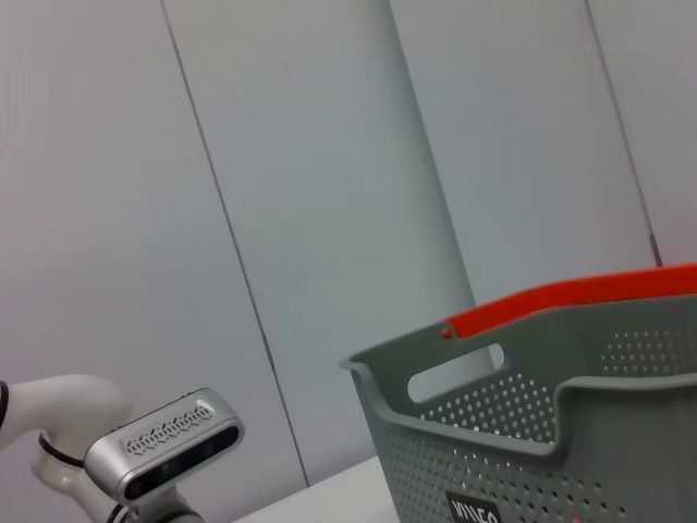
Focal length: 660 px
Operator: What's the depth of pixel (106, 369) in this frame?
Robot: The camera depth at pixel (106, 369) is 81.3 cm.
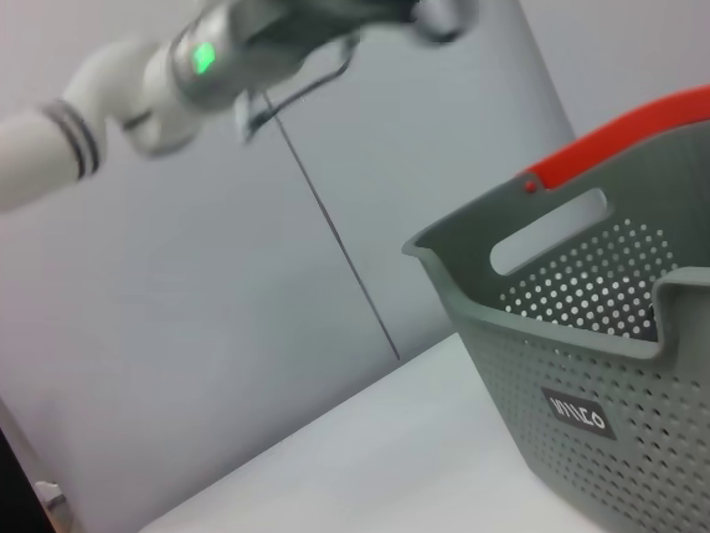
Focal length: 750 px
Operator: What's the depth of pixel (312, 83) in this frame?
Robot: The camera depth at pixel (312, 83) is 86.4 cm.
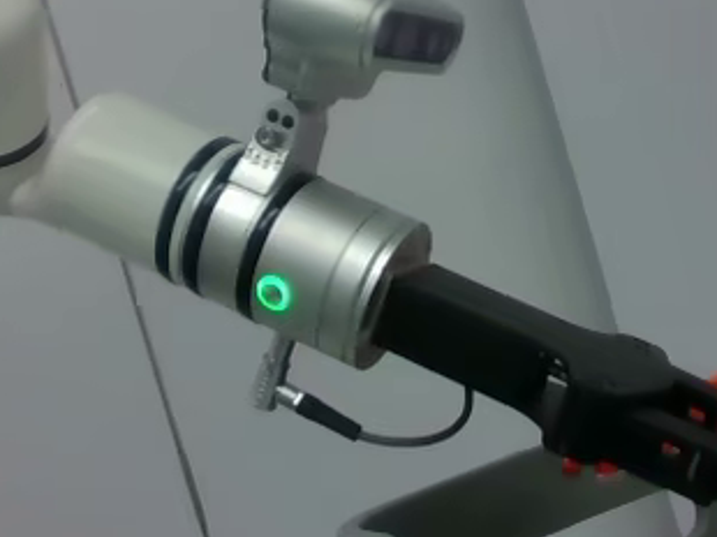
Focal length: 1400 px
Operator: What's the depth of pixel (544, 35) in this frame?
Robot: The camera depth at pixel (544, 35) is 96.5 cm.
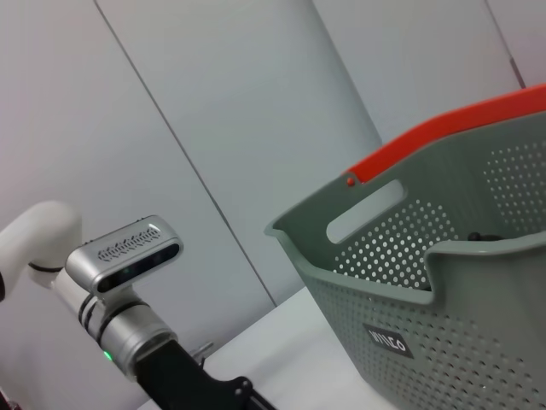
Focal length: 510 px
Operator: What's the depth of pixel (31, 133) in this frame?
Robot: The camera depth at pixel (31, 133) is 77.9 cm.
